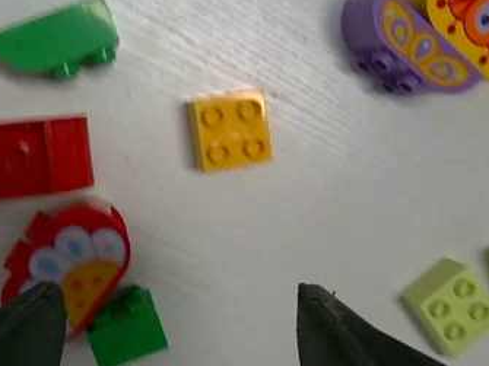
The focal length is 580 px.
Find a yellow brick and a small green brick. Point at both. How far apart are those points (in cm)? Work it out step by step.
Yellow brick: pixel (228, 123), depth ≈ 24.7 cm
Small green brick: pixel (448, 302), depth ≈ 28.2 cm
Offset across the image ≈ 13.8 cm
Depth offset = 28.2 − 24.7 = 3.5 cm
Straight-line distance = √(offset across the image² + depth offset²) = √(13.8² + 3.5²) = 14.2 cm
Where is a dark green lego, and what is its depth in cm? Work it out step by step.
Position in the image: (56, 43)
Edges: (3, 63), (113, 25)
Size in the image = √((113 − 3)² + (63 − 25)²) = 116 px
Real size ≈ 4.4 cm
Depth = focal length × real size ÷ size in the image = 580 × 4.4 ÷ 116 = 22.0 cm
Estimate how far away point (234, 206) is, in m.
0.275
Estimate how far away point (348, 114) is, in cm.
27.5
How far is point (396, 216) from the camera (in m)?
0.291
